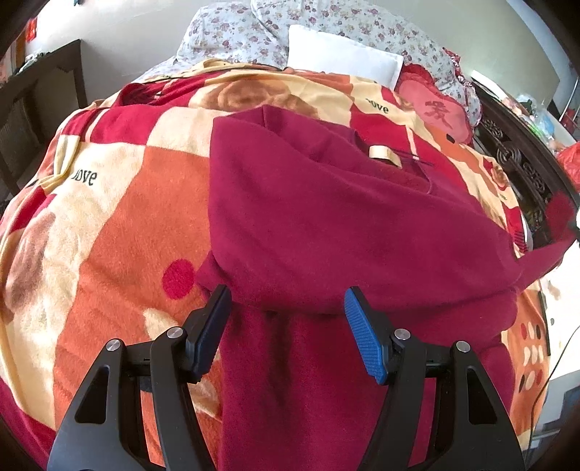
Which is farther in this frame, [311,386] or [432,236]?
[432,236]

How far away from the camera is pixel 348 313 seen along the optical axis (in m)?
0.108

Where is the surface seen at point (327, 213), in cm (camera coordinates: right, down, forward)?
(3.2, -1.9, 17.8)

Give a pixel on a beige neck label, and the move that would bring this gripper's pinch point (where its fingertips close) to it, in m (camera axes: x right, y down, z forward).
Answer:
(384,156), offset (0.122, -0.136, 0.118)

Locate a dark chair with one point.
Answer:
(22, 108)

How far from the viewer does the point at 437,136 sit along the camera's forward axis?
1.441 feet

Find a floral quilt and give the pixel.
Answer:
[326,22]

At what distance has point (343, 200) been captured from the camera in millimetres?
183

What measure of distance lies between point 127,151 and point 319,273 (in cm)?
23.9

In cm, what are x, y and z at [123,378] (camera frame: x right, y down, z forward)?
(-5.6, 4.9, 5.0)

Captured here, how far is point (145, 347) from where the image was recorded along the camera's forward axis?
0.225 feet

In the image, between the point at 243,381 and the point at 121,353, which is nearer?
the point at 121,353

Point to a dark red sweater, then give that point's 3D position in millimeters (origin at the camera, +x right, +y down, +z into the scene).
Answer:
[326,225], at (31, -9, 175)

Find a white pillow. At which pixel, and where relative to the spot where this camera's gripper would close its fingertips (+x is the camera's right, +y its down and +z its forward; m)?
(343, 61), offset (0.179, -0.588, 0.397)

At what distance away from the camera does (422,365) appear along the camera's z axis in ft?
0.185

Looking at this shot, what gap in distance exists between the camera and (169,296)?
0.500 ft

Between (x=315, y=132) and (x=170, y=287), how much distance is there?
0.194 metres

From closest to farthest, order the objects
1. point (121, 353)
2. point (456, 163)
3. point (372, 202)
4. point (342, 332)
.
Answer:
1. point (121, 353)
2. point (342, 332)
3. point (372, 202)
4. point (456, 163)

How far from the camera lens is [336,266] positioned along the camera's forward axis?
16.2 centimetres

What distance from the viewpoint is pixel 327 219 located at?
176mm

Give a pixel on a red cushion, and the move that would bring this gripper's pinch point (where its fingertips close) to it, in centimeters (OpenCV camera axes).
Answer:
(438, 108), offset (57.2, -52.0, 46.2)

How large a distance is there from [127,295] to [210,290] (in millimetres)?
72
